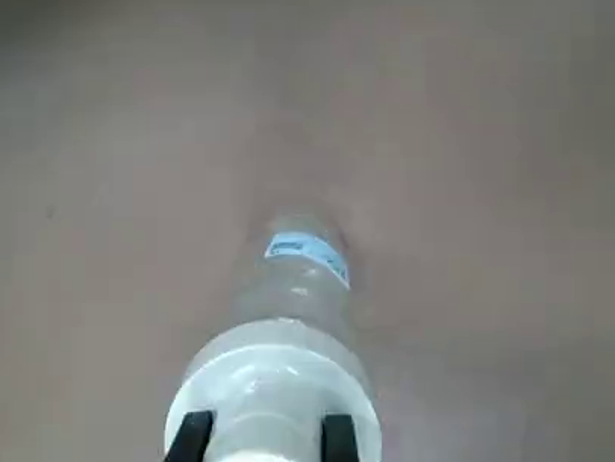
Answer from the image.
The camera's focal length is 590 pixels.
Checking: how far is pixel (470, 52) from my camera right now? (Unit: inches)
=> 14.1 in.
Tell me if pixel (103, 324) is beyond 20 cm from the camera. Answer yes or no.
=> Yes.
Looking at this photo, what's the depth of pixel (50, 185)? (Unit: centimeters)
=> 37.7 cm.
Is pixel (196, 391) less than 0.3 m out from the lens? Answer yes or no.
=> Yes.
